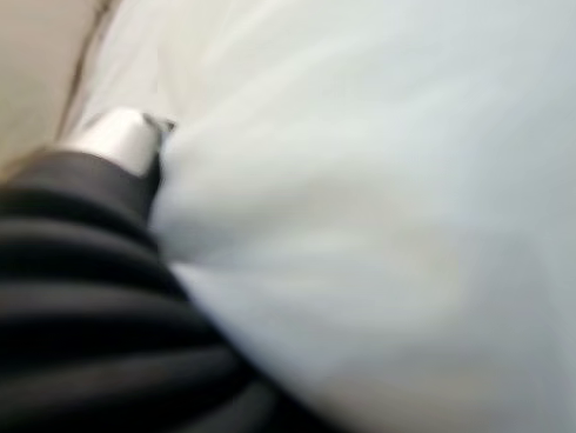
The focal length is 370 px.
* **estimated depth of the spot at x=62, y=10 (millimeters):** 643
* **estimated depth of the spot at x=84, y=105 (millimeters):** 539
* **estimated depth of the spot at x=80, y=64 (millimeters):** 605
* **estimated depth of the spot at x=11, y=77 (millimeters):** 520
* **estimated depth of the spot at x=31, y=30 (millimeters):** 580
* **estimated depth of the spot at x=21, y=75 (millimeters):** 528
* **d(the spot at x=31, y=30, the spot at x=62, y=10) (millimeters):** 95
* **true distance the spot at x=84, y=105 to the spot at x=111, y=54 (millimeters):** 119
